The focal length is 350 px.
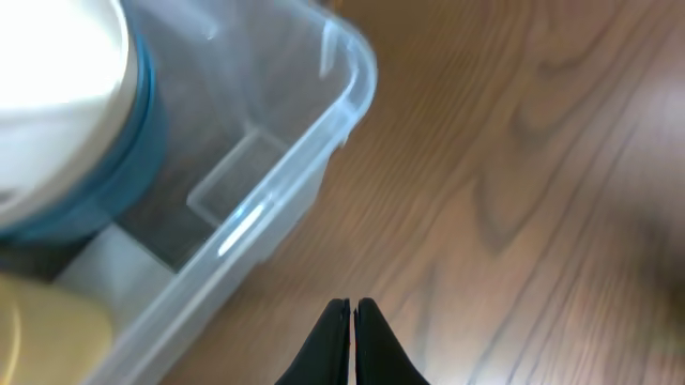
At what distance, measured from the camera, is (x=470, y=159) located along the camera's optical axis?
0.278m

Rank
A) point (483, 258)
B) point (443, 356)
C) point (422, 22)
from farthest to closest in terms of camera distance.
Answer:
point (422, 22)
point (483, 258)
point (443, 356)

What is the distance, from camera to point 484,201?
10.53 inches

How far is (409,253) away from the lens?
0.820 feet

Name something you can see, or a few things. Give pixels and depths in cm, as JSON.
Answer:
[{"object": "container wall", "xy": [310, 160], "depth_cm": 13.7}]

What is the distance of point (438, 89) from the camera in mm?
298

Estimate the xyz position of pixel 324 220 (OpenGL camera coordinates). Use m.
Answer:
(-0.015, -0.020, -0.253)

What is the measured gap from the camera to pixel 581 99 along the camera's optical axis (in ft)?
1.004

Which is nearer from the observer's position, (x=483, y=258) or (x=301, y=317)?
(x=301, y=317)

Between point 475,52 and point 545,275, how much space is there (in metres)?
0.200

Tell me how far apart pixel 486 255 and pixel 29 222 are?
0.276 m

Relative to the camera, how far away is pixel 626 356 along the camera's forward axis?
0.783 ft

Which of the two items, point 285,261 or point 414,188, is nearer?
point 285,261

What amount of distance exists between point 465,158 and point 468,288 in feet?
0.330

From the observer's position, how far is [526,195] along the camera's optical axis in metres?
0.272

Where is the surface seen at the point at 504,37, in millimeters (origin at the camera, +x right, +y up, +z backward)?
(150, 146, -323)

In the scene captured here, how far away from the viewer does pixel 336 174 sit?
266 mm

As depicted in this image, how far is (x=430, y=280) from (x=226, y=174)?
0.547ft
